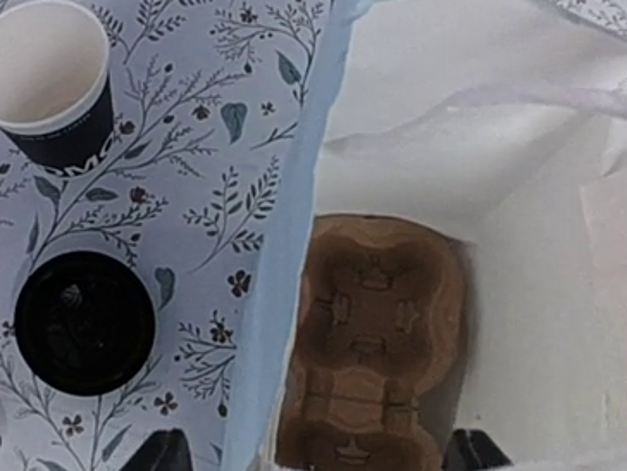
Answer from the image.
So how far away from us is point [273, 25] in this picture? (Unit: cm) 45.1
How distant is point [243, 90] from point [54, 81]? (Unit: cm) 14.5
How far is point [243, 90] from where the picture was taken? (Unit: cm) 42.9
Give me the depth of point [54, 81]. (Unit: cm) 34.1
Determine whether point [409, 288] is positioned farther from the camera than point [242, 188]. Nope.
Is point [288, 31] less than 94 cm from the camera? Yep.
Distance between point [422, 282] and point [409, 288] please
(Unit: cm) 0.9
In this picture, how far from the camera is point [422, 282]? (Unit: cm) 32.6
